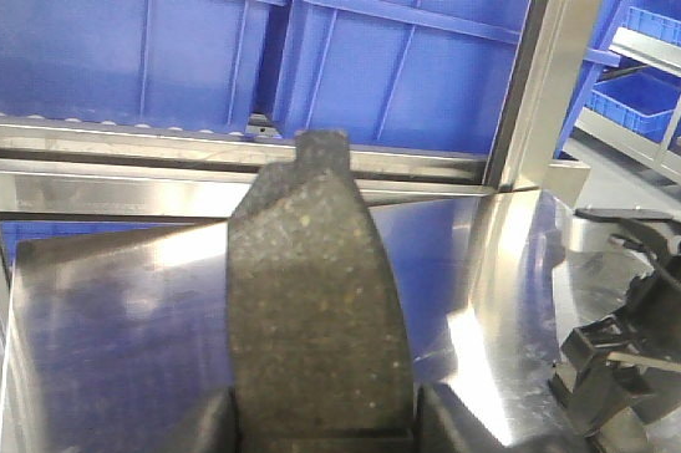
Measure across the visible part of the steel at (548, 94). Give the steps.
Physical span ≈ 7.5 cm
Edges: (510, 83), (569, 101)
Apparent span = √((569 − 510)² + (101 − 83)²) = 62 px
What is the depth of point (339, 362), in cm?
10.9
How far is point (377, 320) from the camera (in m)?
0.108
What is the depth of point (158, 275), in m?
0.561
